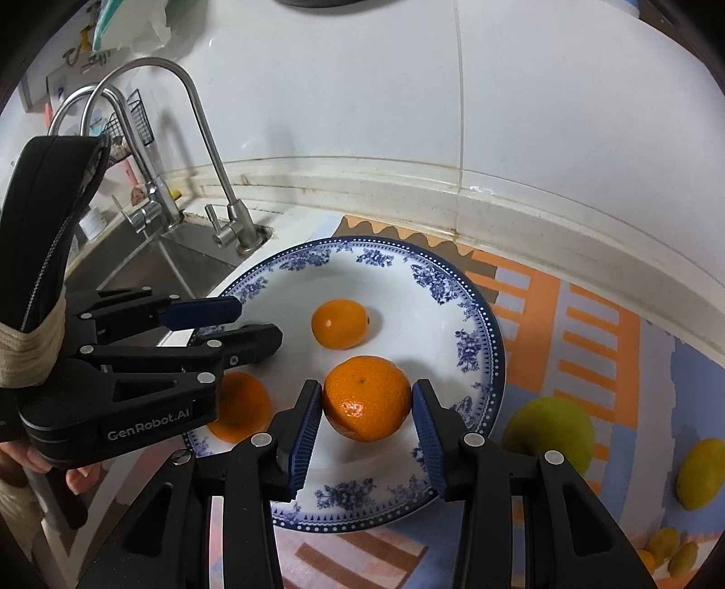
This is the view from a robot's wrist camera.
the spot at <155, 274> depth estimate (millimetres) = 329
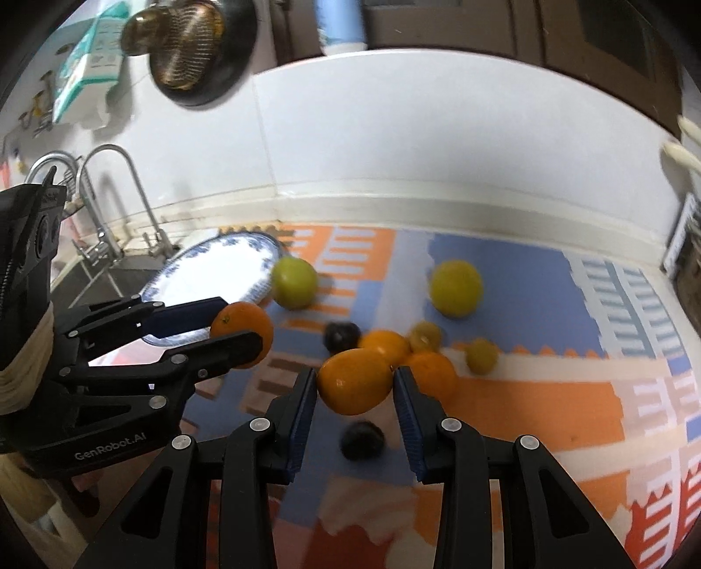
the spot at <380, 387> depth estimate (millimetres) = 113
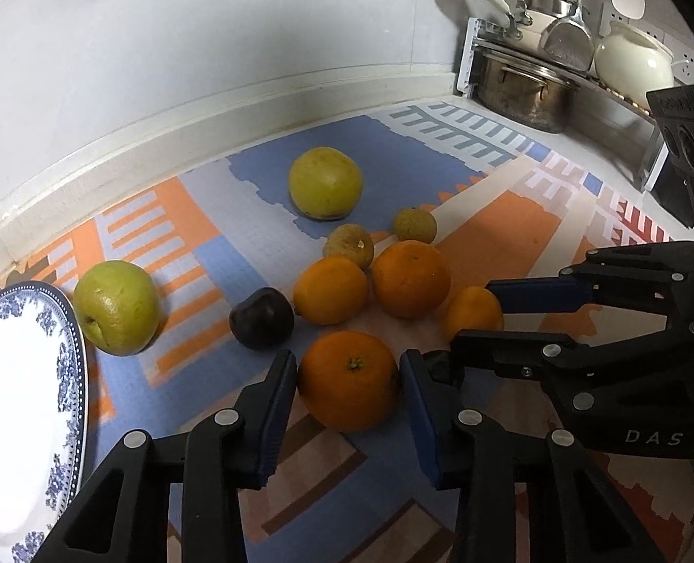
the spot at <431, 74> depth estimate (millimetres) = 447
